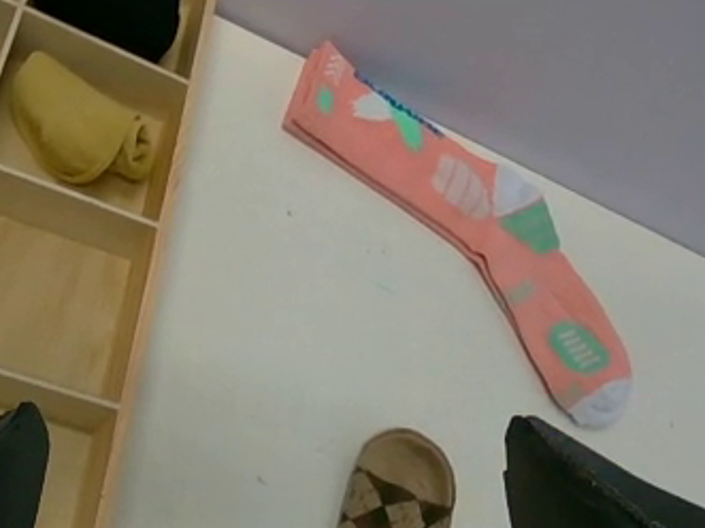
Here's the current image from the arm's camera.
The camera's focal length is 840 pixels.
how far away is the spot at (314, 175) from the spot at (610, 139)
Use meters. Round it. The spot at (610, 139) and the spot at (314, 175) are 0.28 meters apart.
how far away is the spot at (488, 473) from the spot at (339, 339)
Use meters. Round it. The spot at (339, 339) and the spot at (488, 473) are 0.15 meters apart.
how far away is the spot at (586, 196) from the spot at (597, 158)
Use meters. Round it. The spot at (597, 158) and the spot at (586, 196) are 0.06 meters apart.
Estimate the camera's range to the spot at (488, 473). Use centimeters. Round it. The depth of the spot at (488, 473) is 60 centimeters.
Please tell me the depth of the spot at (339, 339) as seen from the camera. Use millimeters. The range from the camera to the spot at (339, 339) is 577 millimeters.
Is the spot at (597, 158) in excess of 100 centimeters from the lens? No.
